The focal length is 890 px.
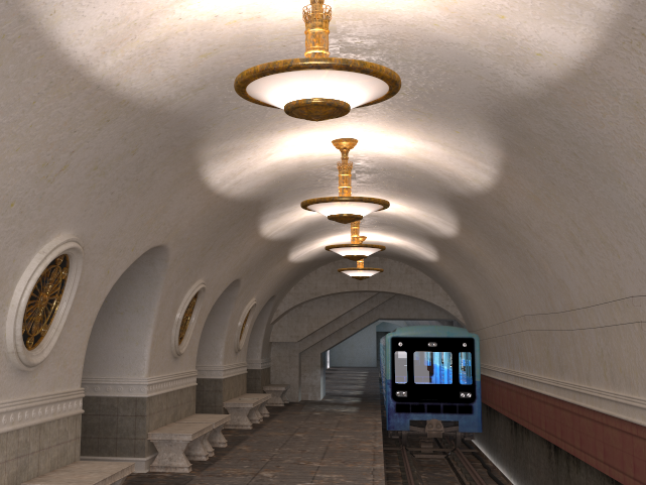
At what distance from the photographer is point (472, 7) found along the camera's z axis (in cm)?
575

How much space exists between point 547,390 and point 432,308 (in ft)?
42.6

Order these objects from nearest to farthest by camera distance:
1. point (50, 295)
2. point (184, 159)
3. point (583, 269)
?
point (50, 295) → point (184, 159) → point (583, 269)

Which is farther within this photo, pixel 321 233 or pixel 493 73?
pixel 321 233

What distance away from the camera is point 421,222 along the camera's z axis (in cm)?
1577

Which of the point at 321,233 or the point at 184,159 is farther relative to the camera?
the point at 321,233

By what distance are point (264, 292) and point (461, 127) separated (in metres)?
12.4

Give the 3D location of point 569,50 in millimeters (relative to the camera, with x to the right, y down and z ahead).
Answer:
(1560, -1216, 5743)

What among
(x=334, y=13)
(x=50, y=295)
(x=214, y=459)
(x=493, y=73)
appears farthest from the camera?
(x=214, y=459)

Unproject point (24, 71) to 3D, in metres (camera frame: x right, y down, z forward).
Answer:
(-1.79, -1.03, 5.23)

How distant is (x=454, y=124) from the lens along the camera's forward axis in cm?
869

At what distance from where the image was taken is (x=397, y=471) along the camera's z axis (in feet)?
64.6

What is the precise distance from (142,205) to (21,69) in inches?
151

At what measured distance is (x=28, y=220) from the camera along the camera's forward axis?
6771 mm

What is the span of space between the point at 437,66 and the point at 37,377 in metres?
4.45

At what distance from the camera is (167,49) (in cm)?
617

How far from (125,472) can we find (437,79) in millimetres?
4790

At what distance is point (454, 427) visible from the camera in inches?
863

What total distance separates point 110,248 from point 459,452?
14.6 meters

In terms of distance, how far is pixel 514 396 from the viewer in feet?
56.3

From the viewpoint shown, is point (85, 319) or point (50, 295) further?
point (85, 319)

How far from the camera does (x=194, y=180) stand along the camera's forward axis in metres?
9.62

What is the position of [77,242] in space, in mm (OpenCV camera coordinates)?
(-2187, 2, 7825)
